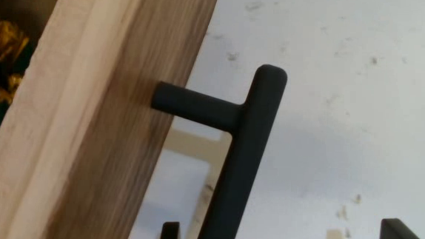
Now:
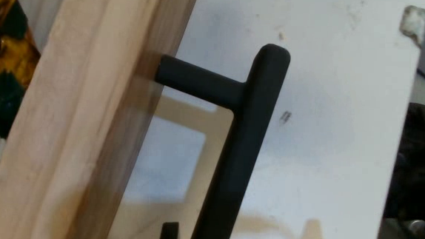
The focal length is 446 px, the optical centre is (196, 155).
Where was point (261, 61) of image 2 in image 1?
moved
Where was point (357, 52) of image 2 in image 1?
out of view
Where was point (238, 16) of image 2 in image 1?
out of view
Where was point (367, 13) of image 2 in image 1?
out of view
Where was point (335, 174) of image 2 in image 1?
out of view
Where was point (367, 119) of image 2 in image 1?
out of view
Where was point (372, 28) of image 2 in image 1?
out of view
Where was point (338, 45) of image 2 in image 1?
out of view
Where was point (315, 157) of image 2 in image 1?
out of view
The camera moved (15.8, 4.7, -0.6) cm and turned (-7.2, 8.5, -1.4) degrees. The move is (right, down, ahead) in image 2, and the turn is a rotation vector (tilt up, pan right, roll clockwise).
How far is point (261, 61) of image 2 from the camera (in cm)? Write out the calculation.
Match in image 1: it moved, so can't triangulate
Depth by eye ≈ 17.6 cm
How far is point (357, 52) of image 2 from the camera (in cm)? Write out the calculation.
Match in image 1: out of view, so can't triangulate
Depth by eye ≈ 27.5 cm
